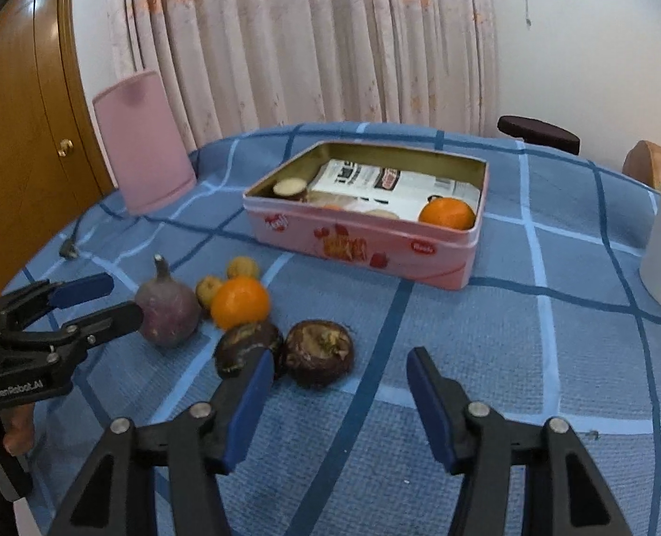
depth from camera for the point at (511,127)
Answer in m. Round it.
about 1.46 metres
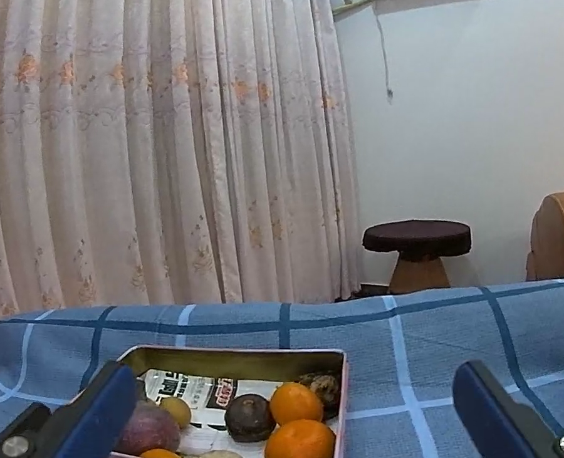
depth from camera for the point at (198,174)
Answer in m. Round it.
about 1.52 metres
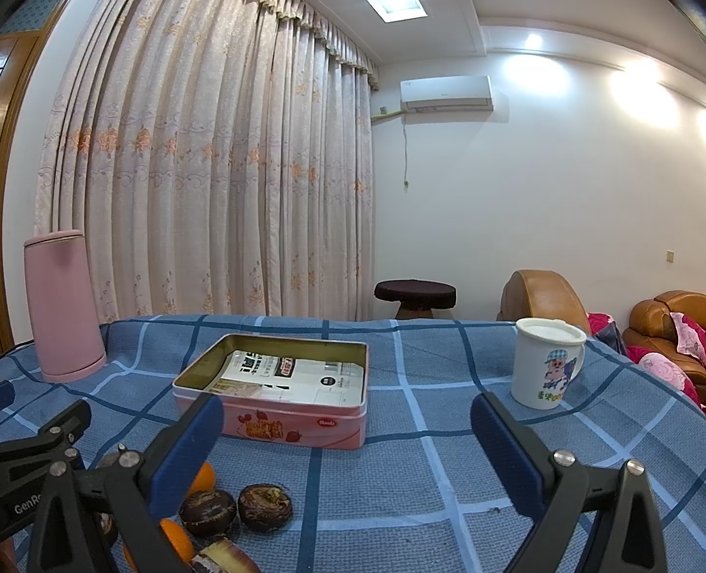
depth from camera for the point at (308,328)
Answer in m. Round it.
about 0.44 metres
